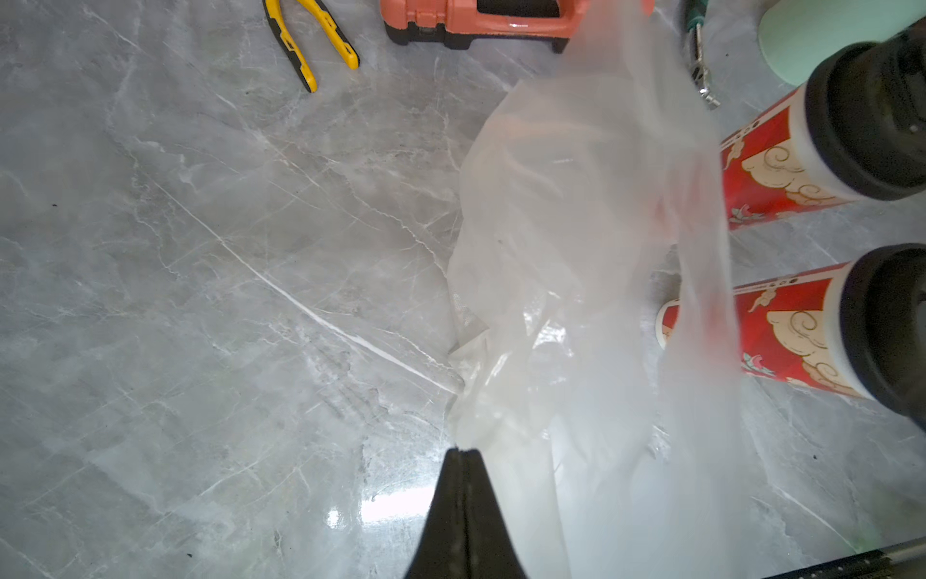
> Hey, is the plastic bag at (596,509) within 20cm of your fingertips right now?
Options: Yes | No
No
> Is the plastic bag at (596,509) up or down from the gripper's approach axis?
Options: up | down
down
